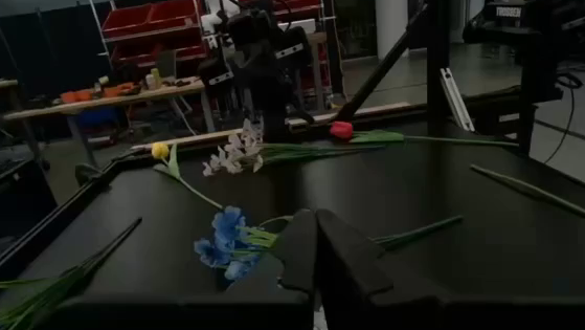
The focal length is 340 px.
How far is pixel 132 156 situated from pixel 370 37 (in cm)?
587.7

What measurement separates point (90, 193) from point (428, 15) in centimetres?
74.6

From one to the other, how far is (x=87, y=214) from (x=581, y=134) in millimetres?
3252

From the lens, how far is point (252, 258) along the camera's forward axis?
32.9 cm

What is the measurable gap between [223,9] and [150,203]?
2.038 meters

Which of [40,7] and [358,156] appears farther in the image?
[40,7]

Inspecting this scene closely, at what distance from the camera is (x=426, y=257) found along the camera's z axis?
34.3 centimetres

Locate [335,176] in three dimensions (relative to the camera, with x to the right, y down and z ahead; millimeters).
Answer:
(69, 19, 550)

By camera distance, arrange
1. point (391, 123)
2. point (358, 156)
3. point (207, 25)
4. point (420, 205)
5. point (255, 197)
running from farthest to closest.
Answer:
point (207, 25) → point (391, 123) → point (358, 156) → point (255, 197) → point (420, 205)

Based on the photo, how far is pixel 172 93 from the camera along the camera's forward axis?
8.759 ft

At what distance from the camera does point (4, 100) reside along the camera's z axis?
137.30 inches

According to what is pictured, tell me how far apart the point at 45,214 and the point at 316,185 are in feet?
8.115

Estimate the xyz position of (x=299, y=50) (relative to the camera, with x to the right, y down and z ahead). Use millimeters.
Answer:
(12, -190, 565)

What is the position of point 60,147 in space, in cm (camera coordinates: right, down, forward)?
(-313.1, -23.9, 447.0)

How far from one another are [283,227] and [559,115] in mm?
3551

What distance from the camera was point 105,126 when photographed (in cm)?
453.4

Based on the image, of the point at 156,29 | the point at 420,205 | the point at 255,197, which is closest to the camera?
the point at 420,205

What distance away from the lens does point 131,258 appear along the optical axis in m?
0.420

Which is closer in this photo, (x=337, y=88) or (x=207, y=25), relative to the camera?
(x=207, y=25)

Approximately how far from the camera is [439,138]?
622 mm

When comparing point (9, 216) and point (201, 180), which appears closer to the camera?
point (201, 180)

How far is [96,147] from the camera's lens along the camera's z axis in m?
4.301

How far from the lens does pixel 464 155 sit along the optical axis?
0.549 metres
